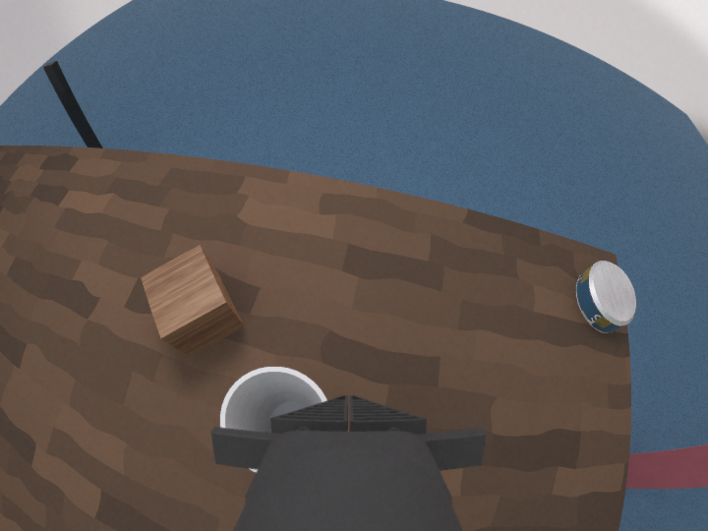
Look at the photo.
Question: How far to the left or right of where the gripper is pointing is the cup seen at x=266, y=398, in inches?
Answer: I'd say 2.4 in left.

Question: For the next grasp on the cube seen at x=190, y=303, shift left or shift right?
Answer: Confirmed: left.

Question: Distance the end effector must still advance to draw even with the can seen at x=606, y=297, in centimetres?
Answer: About 13.0 cm, forward only.

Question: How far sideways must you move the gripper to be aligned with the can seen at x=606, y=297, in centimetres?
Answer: Maybe 29.0 cm right.

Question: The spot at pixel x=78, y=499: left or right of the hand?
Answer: Left, I think.

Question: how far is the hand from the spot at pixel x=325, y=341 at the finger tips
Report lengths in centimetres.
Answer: That's about 13.6 cm.

